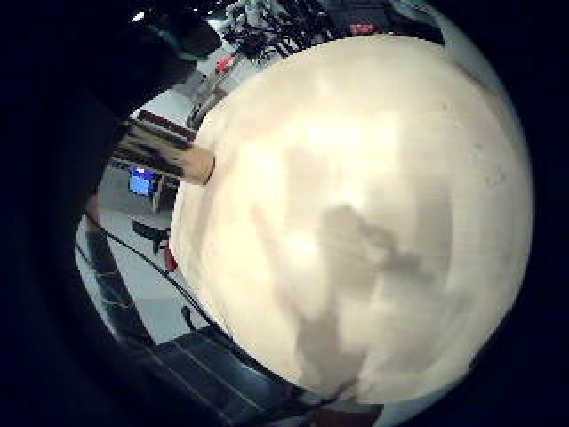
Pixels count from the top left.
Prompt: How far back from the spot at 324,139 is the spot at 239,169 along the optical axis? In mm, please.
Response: 112 mm.

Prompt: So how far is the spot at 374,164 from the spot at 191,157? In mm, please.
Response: 430 mm.

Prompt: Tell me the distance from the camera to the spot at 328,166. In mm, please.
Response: 160 mm.

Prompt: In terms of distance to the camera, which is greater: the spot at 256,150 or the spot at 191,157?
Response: The spot at 191,157.

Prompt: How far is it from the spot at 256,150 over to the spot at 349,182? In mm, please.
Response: 193 mm.

